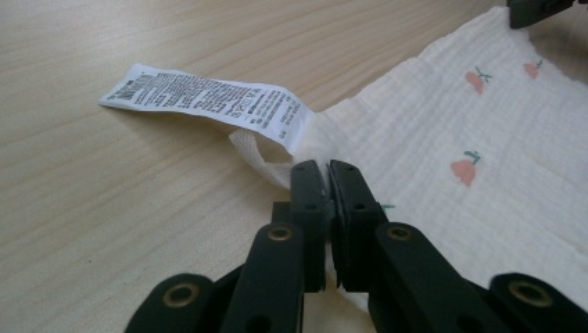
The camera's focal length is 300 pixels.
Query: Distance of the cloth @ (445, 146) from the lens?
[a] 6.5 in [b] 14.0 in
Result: [a] 6.5 in
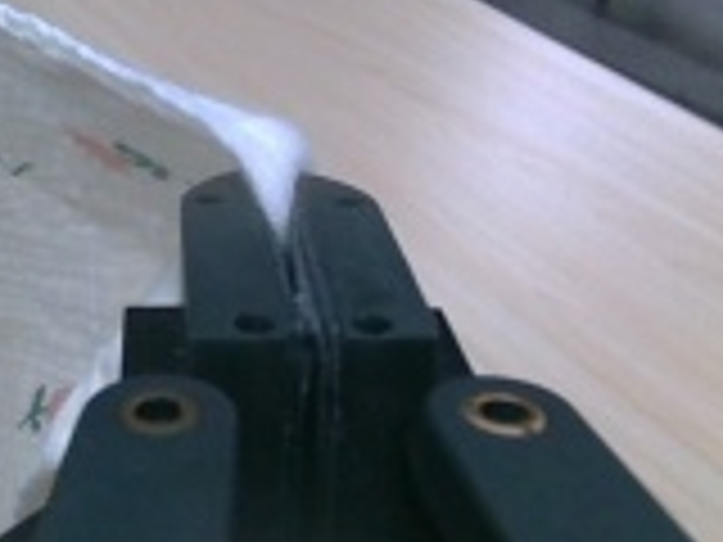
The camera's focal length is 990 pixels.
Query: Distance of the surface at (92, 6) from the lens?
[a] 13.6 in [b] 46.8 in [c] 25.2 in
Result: [c] 25.2 in
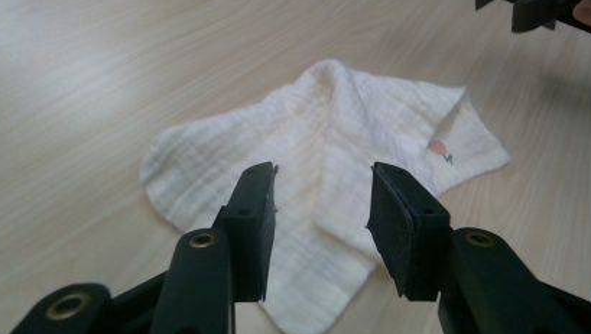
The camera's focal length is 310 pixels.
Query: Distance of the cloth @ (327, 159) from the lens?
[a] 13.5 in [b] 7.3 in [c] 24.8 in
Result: [b] 7.3 in
